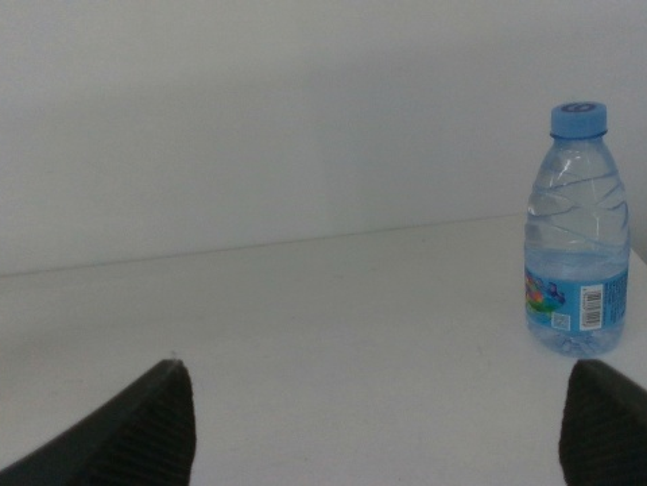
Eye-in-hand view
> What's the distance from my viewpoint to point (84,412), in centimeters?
Approx. 43.8 cm
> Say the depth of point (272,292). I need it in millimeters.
Approx. 561 mm
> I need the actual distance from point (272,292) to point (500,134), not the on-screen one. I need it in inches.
Approx. 10.8 in
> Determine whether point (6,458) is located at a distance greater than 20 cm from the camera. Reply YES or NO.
YES
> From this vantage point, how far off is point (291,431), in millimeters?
Approx. 388 mm
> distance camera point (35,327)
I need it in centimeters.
Approx. 56.1 cm
